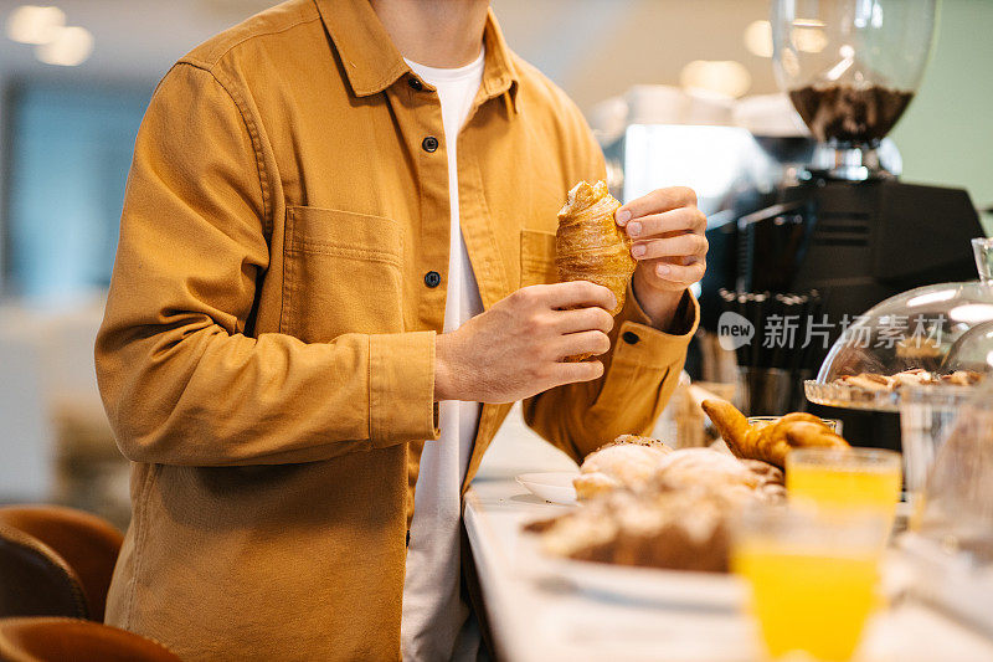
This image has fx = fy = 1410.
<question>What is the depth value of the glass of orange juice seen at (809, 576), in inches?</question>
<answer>40.1</answer>
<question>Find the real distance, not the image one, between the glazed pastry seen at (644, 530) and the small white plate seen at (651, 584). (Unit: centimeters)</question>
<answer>5.4</answer>
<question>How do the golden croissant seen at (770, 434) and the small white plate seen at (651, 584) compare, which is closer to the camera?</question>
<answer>small white plate</answer>
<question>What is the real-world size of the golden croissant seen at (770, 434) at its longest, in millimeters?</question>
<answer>140</answer>
